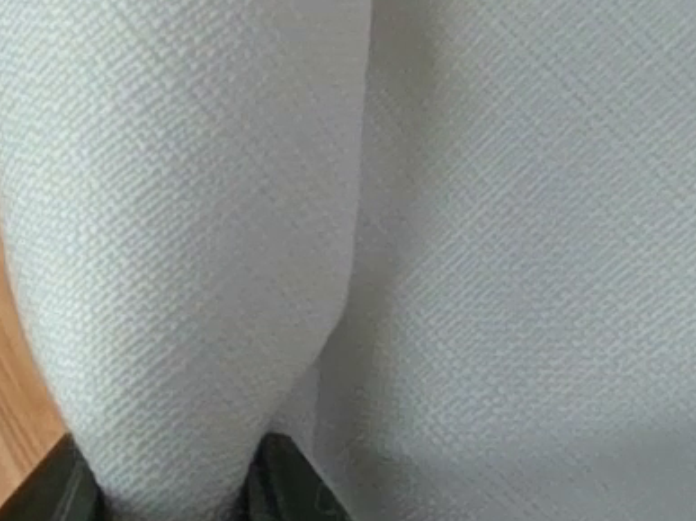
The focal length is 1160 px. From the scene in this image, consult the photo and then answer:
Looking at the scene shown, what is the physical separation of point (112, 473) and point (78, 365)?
0.50 inches

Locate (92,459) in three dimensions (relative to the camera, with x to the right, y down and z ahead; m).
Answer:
(-0.028, 0.022, 0.123)

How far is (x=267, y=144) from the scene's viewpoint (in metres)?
0.12

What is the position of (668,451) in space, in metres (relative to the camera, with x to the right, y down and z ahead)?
(0.035, 0.022, 0.135)

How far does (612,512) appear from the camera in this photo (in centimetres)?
13.9

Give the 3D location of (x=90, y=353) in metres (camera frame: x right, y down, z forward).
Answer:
(-0.027, 0.010, 0.120)

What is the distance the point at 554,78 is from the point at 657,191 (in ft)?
0.05

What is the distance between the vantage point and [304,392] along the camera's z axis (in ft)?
0.49

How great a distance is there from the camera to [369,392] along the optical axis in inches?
5.85

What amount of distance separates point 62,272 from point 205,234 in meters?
0.02

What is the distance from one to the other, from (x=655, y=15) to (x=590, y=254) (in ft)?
0.09

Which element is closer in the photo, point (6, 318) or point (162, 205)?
point (162, 205)

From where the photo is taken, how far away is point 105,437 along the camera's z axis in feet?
0.40

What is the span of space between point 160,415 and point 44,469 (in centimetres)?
1.5

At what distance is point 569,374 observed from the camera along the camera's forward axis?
0.14 meters

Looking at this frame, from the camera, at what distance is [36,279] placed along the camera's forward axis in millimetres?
122

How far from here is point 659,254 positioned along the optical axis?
5.18 inches

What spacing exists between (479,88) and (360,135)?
0.56 inches

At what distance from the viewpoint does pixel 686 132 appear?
128 mm
